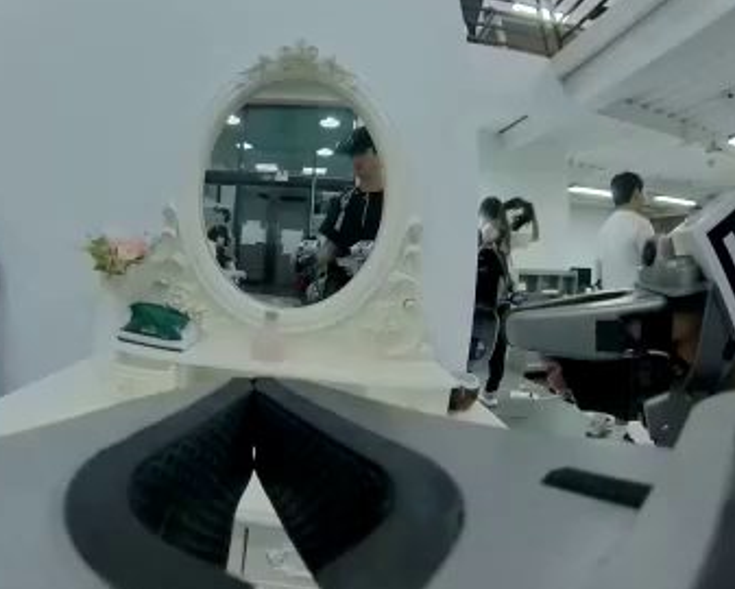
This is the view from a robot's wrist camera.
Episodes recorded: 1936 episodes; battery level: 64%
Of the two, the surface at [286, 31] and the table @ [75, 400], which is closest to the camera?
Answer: The table @ [75, 400].
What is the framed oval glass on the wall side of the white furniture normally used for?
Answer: Seeing your own reflection
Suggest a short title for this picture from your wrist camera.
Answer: Gripper facing an ornate vanity
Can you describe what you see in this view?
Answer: A dark gripper points toward a cream dressing table with an ornate mirror, pink flowers and a green item in a box, while people and equipment are visible in the room on the right.
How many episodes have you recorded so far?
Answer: 1936 episodes
